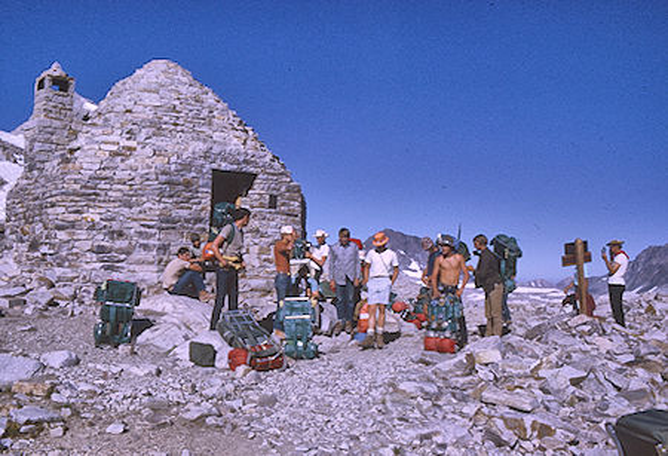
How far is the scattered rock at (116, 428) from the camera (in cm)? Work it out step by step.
Endpoints: (105, 428), (127, 428)
True span ≈ 19.4 cm
Span in the image = 127 - 105 = 22 px
Focal length ≈ 430 px
Distance from the camera = focal length * true span / span in the image = 430 * 19.4 / 22 = 379.2 cm
